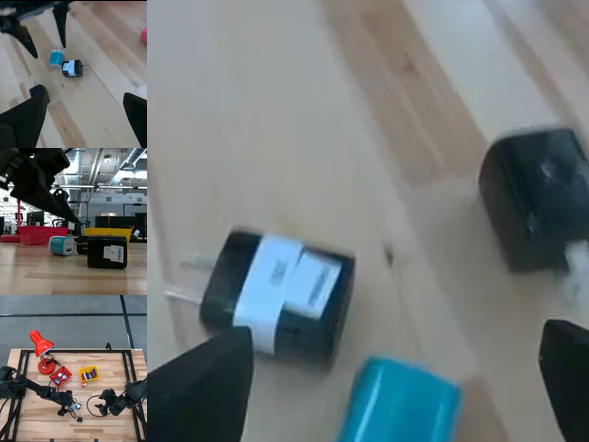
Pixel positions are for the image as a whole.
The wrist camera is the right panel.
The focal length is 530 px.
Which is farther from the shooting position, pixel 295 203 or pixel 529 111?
pixel 529 111

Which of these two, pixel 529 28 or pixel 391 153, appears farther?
pixel 529 28

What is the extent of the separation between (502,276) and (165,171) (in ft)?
0.435

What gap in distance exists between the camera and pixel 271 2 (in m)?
0.256

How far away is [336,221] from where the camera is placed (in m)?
0.195

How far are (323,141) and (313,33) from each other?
0.064 m

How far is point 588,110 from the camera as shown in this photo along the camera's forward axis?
230mm

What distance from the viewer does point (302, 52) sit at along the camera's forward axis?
0.239 m

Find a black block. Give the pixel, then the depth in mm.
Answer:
(546, 197), 168 mm

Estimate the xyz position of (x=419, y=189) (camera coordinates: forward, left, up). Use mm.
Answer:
(205, -20, 12)

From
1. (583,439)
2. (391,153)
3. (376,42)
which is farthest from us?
(376,42)

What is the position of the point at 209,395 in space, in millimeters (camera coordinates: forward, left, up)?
(79, 24, -27)

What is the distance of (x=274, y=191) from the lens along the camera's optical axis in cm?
20.1

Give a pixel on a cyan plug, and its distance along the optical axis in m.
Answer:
(391,429), 0.131 m

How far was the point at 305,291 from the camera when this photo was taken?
0.145 m

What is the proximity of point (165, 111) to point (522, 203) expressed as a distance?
147mm

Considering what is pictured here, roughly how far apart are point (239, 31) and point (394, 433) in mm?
193

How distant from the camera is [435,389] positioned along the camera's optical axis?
0.138 m

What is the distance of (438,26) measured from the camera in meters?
0.252
